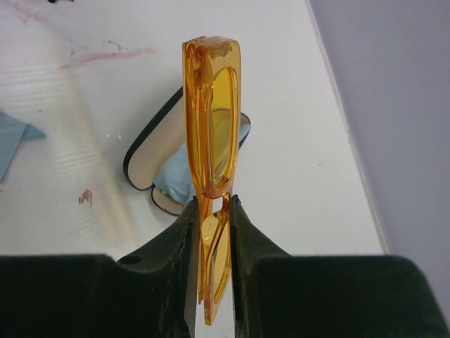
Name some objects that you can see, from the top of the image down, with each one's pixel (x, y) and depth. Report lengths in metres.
light blue cloth: [13, 131]; 0.251 m
light blue cloth: [174, 179]; 0.311 m

